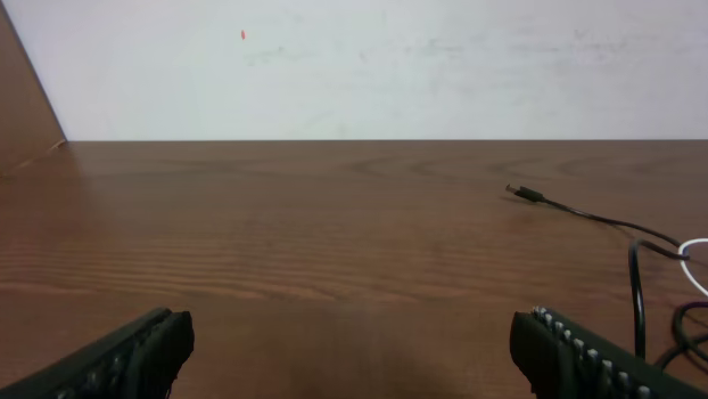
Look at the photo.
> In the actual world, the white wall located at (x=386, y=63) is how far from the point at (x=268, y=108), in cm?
About 20.4cm
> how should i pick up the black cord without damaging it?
grip it gently near the plug end and lift slowly, so it doesn't get yanked or sharply bent.
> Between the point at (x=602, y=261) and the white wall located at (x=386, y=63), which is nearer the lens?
The point at (x=602, y=261)
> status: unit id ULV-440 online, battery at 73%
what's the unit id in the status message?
the unit id is ULV-440.
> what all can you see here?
a brown wood-grain surface, a black cable with a plug on its end, part of a white cable, a whitish wall with a small red mark, a brown panel at the left, and two dark gripper fingers.
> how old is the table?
i can't tell how old it is from a photo.
